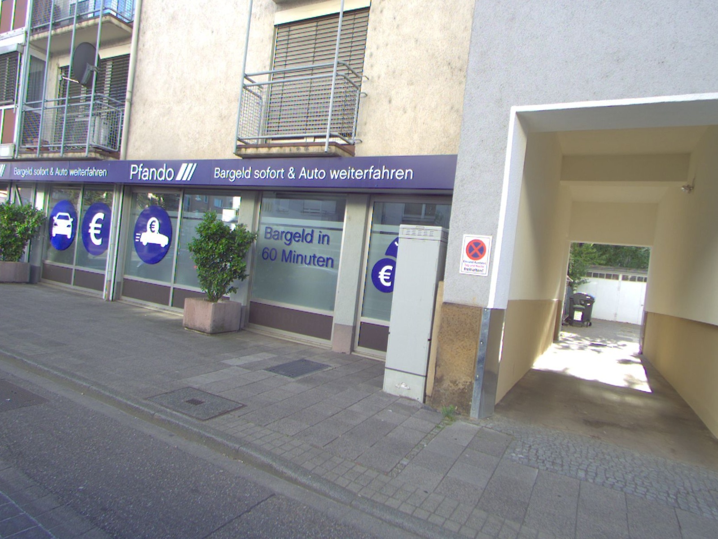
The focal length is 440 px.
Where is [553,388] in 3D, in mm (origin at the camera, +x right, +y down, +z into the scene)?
(2880, 1695, 6514)

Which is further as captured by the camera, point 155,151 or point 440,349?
point 155,151

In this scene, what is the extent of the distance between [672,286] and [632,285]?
63.9 feet

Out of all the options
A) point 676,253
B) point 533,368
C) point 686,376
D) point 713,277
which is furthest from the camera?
point 676,253

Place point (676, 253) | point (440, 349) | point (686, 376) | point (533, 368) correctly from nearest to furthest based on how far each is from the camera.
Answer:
point (440, 349), point (686, 376), point (533, 368), point (676, 253)

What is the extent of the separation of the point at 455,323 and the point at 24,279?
11.2 metres

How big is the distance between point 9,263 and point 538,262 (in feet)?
38.7

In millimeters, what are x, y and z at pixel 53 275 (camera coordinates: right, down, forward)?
(-7571, 139, 10979)

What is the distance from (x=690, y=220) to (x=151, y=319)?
9735 mm

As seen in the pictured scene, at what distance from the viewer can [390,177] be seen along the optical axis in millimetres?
6174

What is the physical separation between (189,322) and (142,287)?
9.05ft

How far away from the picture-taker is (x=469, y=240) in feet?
15.4

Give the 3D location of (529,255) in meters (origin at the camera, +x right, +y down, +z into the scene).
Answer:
(2.43, -0.19, 6.32)

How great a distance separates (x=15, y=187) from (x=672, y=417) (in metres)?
15.3

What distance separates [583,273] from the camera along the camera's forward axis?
84.3 ft

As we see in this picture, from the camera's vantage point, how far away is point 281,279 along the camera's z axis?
27.9 feet

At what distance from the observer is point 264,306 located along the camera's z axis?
779 cm

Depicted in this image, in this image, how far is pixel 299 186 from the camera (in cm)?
690

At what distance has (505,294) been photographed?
4.66 meters

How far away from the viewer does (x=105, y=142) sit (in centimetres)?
970

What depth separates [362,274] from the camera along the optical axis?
22.7 ft

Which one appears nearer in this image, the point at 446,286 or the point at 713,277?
the point at 446,286

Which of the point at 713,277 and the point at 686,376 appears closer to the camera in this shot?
the point at 713,277
